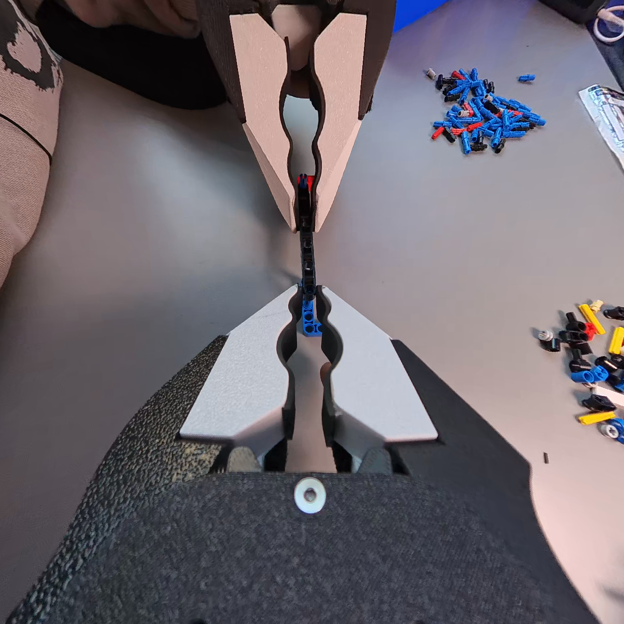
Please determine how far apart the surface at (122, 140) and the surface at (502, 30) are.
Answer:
Around 44.5cm.
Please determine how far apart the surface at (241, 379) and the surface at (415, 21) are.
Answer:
Around 44.6cm.
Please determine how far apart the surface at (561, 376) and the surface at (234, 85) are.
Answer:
Around 26.6cm.
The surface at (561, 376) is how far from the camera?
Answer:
Around 17.9cm.
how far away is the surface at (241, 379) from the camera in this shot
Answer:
Around 7.9cm.
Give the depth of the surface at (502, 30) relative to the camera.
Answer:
Around 31.6cm.
